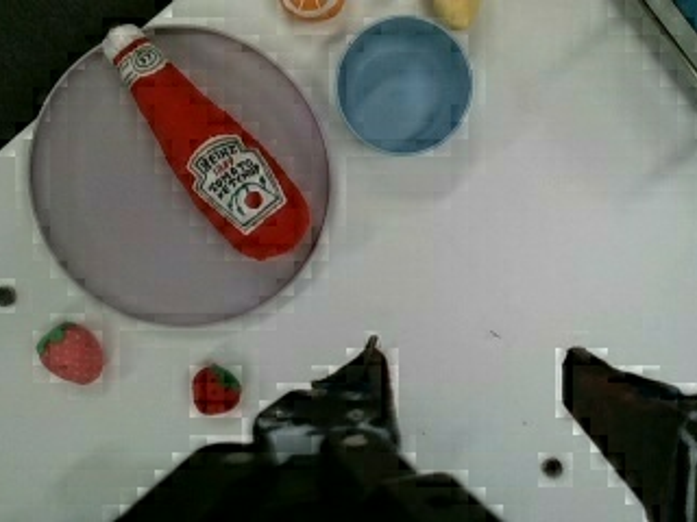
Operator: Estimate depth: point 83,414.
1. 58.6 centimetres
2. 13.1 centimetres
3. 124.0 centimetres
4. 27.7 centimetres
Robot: 1
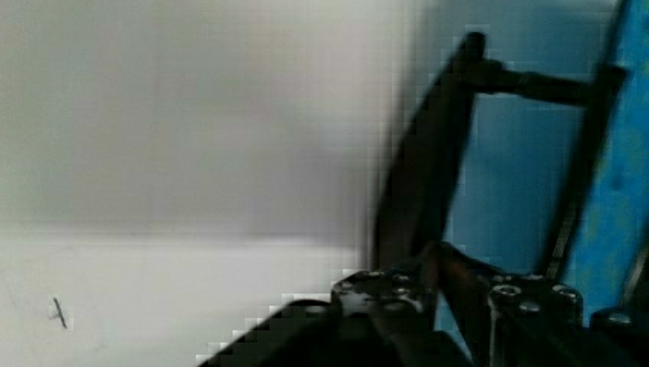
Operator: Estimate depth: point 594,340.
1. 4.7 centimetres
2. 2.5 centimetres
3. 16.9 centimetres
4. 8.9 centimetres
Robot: 4
